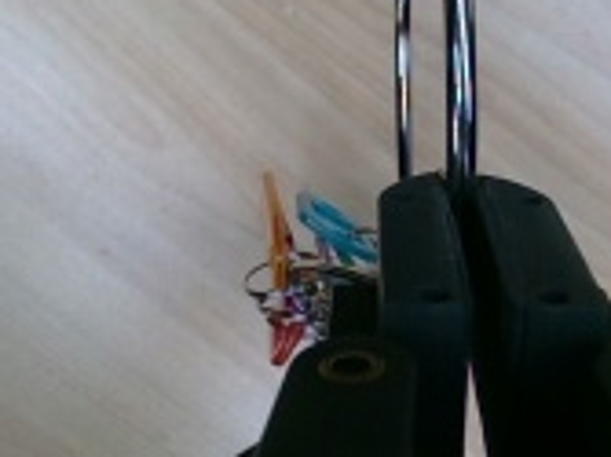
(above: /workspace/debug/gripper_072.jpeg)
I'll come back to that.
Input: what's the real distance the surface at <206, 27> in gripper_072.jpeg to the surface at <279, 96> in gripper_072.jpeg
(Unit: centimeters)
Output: roughly 3.2 centimetres
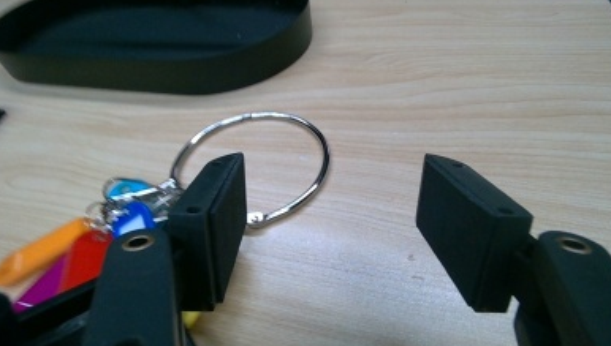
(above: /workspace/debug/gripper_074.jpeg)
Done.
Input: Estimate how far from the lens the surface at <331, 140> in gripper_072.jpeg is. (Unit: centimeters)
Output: The camera is 27.0 centimetres from the surface at <331, 140> in gripper_072.jpeg.
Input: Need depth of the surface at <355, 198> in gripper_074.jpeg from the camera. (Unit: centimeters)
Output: It's about 17.1 centimetres away.
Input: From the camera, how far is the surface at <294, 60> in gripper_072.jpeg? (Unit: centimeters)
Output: 26.4 centimetres, roughly.
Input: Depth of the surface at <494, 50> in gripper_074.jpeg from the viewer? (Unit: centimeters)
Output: 24.3 centimetres from the camera.
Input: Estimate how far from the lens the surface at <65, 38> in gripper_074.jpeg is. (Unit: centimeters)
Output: The surface at <65, 38> in gripper_074.jpeg sits about 33.5 centimetres away.
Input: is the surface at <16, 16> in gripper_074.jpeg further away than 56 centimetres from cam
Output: no
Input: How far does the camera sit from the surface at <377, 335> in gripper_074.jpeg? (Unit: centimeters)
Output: It's roughly 12.8 centimetres from the lens.
